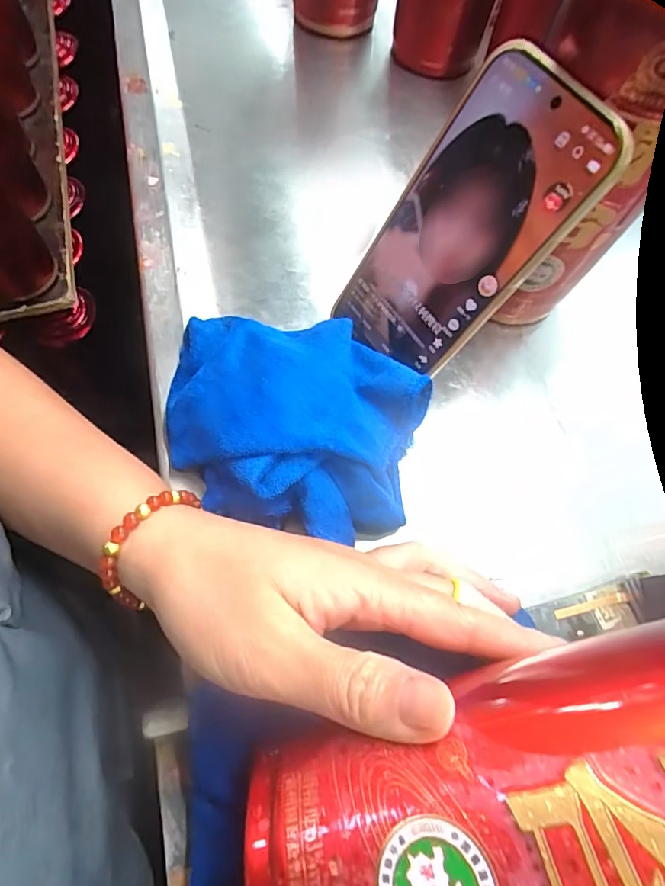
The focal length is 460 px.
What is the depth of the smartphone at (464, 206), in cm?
22.3
